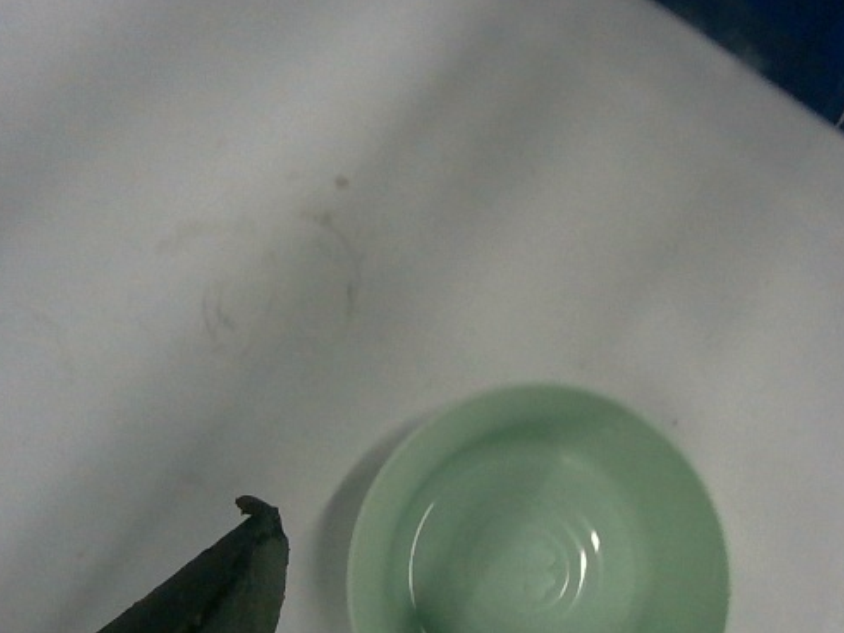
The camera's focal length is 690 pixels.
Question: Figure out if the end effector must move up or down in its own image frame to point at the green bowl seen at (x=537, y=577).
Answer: down

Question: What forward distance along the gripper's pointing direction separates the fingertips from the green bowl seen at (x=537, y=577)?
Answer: around 106 millimeters

